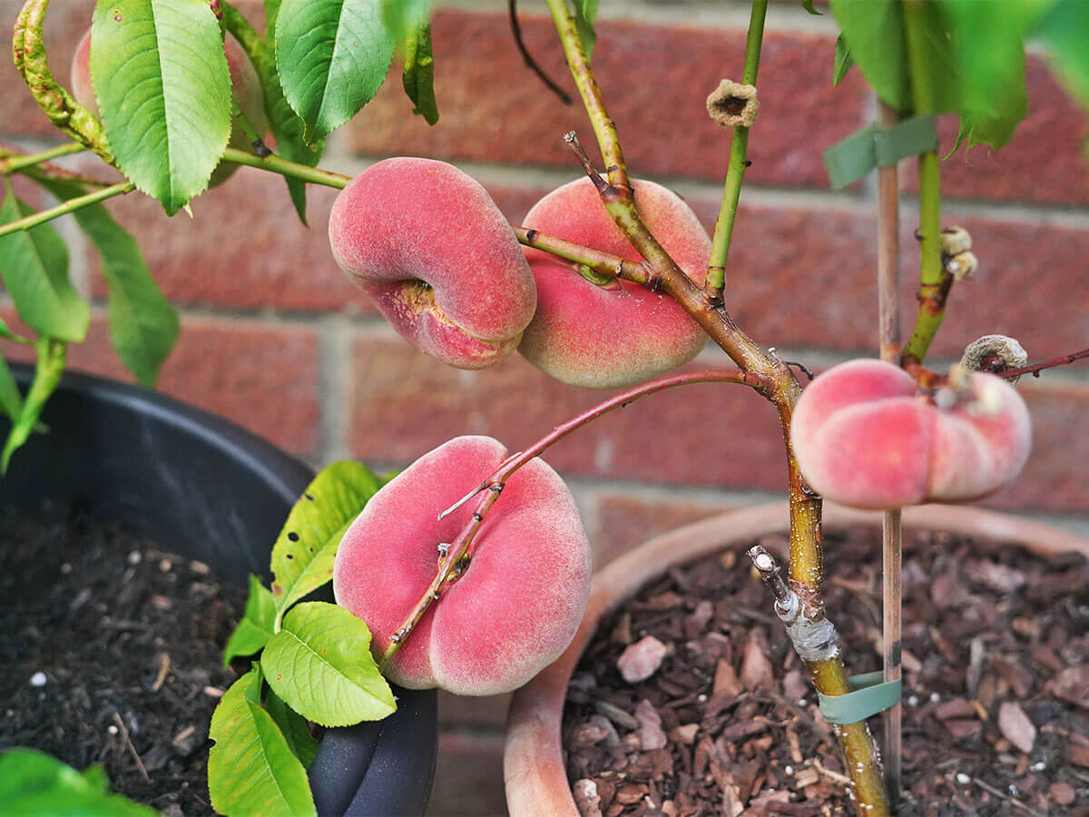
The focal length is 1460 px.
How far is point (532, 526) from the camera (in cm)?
41.6
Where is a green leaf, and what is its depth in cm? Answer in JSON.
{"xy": [126, 290], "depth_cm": 54.6}
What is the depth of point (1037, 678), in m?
0.536
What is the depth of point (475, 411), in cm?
72.8
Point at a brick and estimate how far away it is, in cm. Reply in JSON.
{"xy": [632, 97], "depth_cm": 63.7}
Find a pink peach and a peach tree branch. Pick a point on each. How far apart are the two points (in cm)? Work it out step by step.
Pink peach: pixel (495, 583), depth ~ 40.8 cm
Peach tree branch: pixel (508, 467), depth ~ 40.4 cm
Offset across the image ~ 3.3 cm
Depth offset = 40.8 - 40.4 = 0.4 cm
Distance = sqrt(offset across the image**2 + depth offset**2) = sqrt(3.3**2 + 0.4**2) = 3.3 cm
